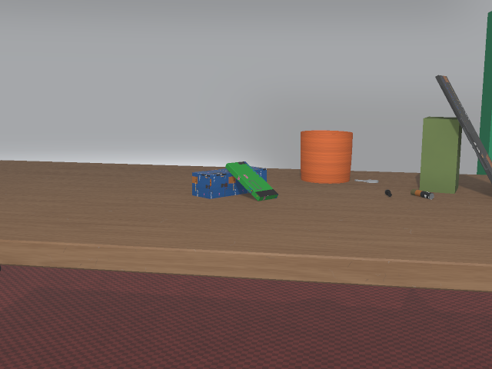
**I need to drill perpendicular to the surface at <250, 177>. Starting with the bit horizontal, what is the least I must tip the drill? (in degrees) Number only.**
60

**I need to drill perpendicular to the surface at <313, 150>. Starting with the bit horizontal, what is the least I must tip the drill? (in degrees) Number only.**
1

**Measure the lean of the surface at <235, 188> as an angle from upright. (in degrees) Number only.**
0

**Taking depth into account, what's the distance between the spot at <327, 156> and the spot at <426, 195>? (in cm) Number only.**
21

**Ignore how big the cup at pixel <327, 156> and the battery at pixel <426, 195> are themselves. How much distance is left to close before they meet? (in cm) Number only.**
15

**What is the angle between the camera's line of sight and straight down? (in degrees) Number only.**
81

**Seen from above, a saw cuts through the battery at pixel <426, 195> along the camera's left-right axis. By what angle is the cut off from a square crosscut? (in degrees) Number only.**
27

